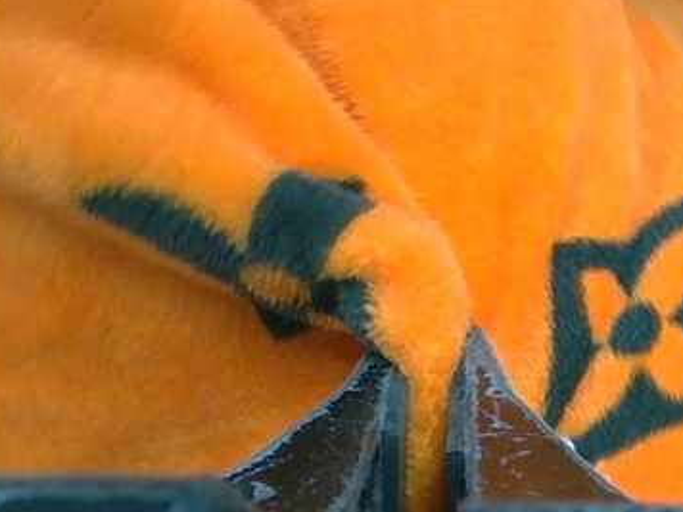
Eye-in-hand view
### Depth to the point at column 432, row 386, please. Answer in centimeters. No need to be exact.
11 centimeters.

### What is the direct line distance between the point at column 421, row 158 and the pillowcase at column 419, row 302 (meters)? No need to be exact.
0.03 meters.

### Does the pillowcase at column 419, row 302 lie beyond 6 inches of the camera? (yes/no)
No.

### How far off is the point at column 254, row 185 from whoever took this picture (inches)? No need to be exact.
5 inches.

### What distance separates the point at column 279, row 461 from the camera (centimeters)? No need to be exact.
9 centimeters.

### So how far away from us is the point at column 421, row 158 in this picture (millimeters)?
144 millimeters.

